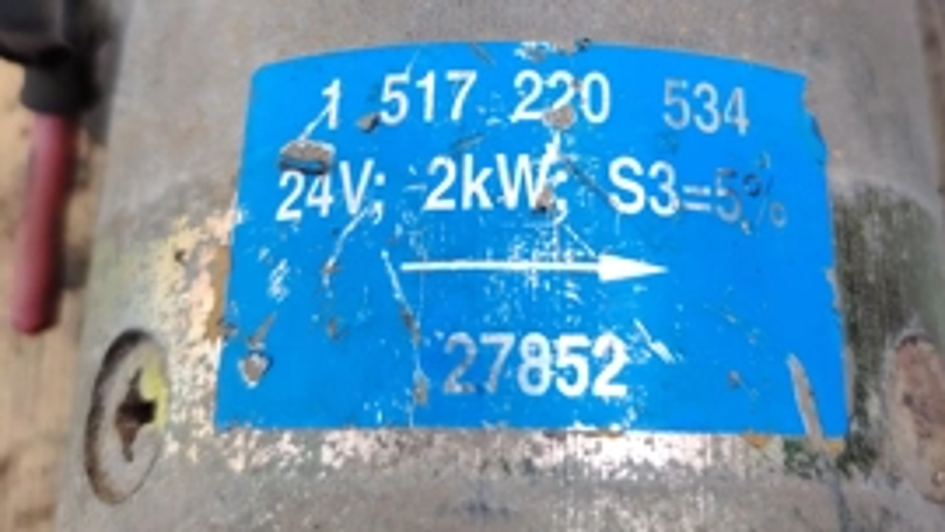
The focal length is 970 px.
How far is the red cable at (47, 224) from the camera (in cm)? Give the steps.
Endpoints: (54, 115), (29, 334)
Actual size: about 3.2 cm
Apparent size = sqrt((54 - 29)^2 + (334 - 115)^2) = 220 px
Distance from the camera = focal length * actual size / apparent size = 970 * 3.2 / 220 = 14.1 cm
